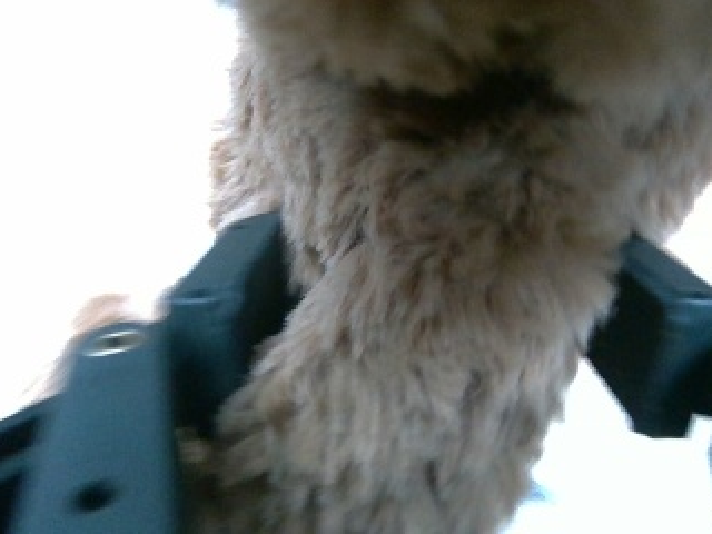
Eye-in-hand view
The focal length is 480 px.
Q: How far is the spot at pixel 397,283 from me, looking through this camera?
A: It's 7.3 cm away.
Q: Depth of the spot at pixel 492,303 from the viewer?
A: Roughly 7.2 cm.
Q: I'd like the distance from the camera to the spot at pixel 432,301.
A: That's 7.2 cm.
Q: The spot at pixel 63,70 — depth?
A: About 31.2 cm.
